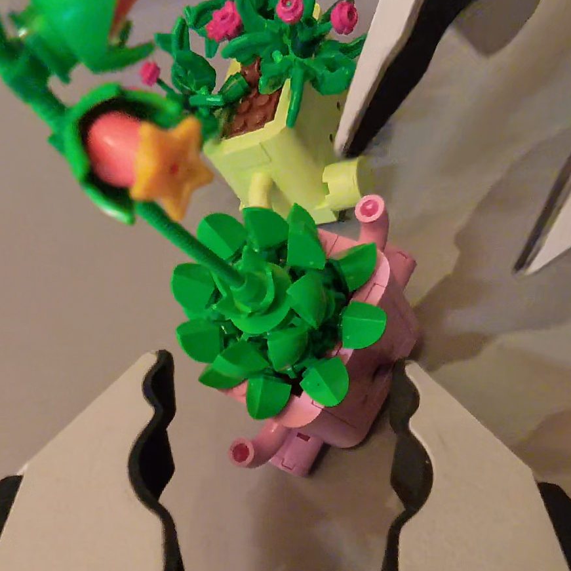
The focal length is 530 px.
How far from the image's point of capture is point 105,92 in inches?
2.94

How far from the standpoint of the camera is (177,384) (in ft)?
0.633

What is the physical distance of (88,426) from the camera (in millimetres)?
100

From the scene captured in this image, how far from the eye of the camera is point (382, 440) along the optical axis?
0.158 metres

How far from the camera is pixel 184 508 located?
16.3 cm

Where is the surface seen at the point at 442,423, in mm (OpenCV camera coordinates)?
(31, 29, 102)

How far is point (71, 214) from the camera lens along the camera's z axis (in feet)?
0.873

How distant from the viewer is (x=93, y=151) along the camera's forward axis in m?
0.076

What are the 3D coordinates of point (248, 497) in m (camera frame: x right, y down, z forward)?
(-0.012, 0.070, 0.159)

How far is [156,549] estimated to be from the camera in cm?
7.1

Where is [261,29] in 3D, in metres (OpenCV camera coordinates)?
(-0.007, -0.070, 0.181)

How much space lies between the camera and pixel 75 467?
0.088 metres
